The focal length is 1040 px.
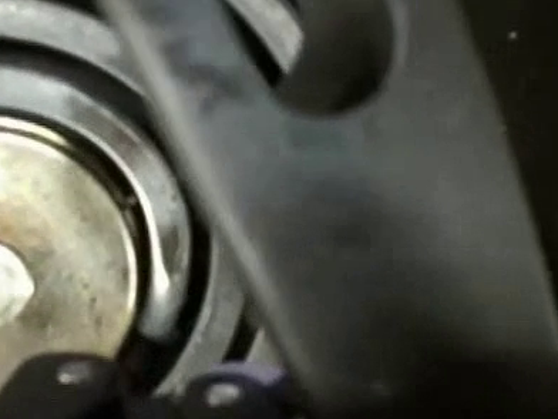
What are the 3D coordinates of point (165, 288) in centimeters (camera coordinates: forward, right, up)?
(19.2, -2.1, -1.5)

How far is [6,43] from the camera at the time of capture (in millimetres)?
180

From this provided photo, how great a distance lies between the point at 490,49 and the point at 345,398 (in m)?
0.109

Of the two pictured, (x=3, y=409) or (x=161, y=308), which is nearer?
(x=3, y=409)

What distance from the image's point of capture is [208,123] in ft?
0.392

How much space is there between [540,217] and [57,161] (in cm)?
10.3

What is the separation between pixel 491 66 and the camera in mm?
215

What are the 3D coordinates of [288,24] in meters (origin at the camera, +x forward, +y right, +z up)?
(0.191, 0.002, 0.033)

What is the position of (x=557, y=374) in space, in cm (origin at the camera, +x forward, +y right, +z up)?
(13.9, 3.7, -2.2)

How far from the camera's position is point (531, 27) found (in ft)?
0.711

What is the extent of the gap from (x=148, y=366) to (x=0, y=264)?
0.035 meters

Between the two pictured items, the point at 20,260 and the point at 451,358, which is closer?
the point at 451,358

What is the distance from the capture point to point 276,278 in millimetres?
123

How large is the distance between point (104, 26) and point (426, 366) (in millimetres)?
87

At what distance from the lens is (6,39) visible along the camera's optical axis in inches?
7.07

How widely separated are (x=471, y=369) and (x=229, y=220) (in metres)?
0.038

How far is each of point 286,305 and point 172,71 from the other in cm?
3.0

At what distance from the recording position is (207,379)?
0.418 ft

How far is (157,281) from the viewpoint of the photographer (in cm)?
19.1

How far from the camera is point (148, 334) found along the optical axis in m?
0.193
